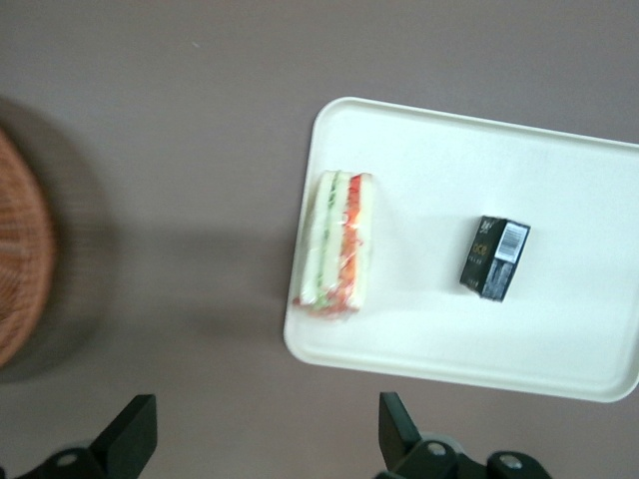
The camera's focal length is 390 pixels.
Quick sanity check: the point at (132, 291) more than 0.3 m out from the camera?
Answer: yep
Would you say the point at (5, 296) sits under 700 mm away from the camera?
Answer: yep
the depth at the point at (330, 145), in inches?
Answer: It's about 14.8 in away.
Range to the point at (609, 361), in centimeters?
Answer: It's roughly 41.0 cm from the lens.
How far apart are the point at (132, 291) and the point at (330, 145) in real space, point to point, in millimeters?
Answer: Just about 251 mm.
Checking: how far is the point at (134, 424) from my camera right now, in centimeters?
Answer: Roughly 12.2 cm from the viewpoint.
